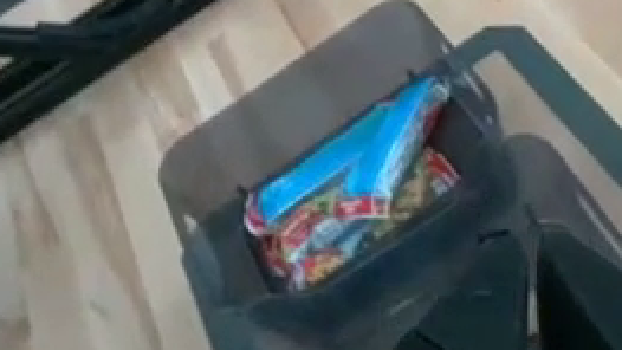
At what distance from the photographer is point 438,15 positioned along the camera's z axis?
584 millimetres

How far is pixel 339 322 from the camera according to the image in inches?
18.33

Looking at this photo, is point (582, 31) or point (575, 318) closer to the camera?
point (575, 318)

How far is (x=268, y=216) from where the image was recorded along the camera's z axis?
20.48 inches

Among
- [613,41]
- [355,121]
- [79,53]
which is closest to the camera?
[613,41]

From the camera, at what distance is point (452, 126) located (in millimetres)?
511

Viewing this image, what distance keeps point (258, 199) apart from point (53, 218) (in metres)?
0.215

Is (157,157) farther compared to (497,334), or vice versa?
(157,157)

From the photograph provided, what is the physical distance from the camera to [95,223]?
639 mm

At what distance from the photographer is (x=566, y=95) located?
19.32 inches

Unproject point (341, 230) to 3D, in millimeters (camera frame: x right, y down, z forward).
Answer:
(21, 35, 493)

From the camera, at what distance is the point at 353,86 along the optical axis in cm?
53.4

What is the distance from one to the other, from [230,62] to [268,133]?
0.153 m

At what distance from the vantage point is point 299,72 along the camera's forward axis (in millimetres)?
510

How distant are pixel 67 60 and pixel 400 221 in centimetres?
40.2

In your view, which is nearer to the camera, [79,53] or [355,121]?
[355,121]

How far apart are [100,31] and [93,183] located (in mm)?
140

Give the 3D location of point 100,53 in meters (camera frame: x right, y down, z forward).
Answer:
(-0.180, -0.108, 0.722)

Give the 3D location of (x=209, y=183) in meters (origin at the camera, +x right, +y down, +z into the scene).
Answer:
(-0.065, 0.005, 0.536)

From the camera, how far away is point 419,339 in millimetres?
73

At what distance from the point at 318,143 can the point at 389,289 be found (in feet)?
0.444

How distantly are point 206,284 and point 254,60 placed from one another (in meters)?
0.239

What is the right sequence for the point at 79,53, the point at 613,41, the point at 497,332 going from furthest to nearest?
the point at 79,53
the point at 613,41
the point at 497,332
